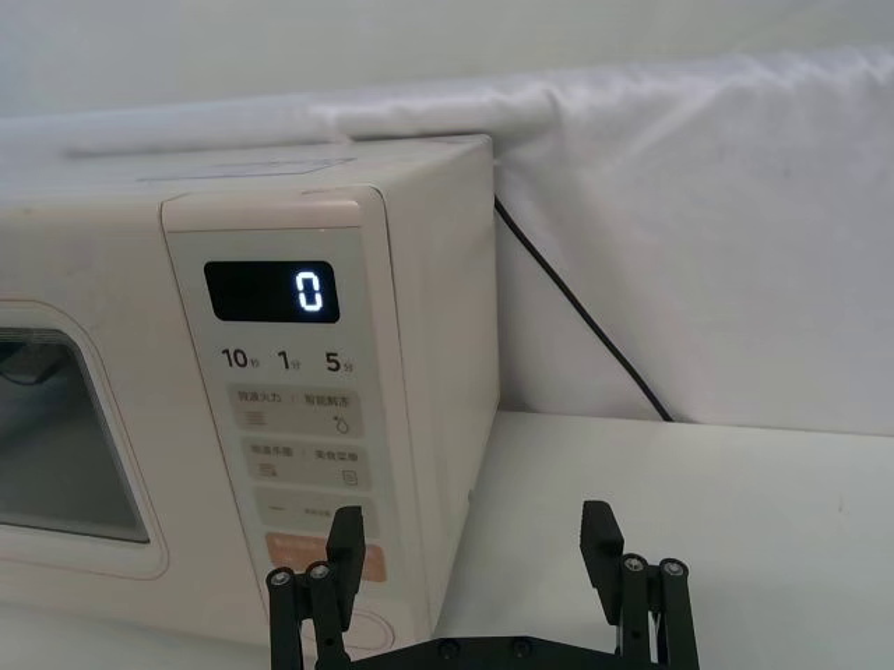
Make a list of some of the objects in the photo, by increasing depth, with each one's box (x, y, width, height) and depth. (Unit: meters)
white microwave oven: [0, 137, 499, 516]; 0.223 m
white fabric curtain: [0, 49, 894, 385]; 0.413 m

